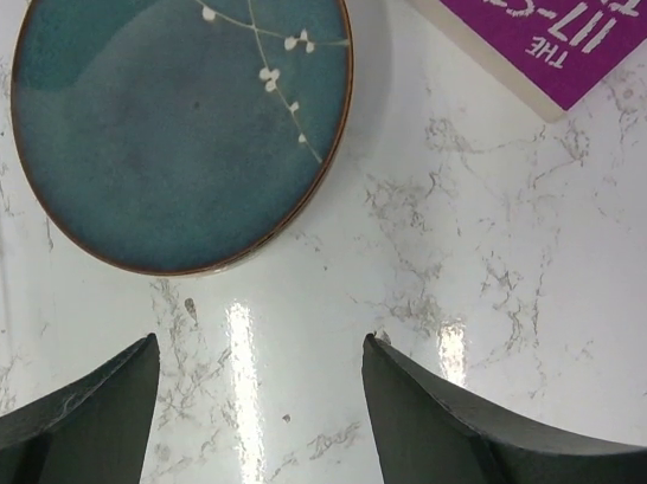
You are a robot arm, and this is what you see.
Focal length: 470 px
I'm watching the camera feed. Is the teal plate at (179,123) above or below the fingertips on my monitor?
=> The teal plate at (179,123) appears above the fingertips in the image.
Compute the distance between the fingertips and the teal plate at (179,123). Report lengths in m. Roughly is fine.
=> Estimated at 0.18 m.
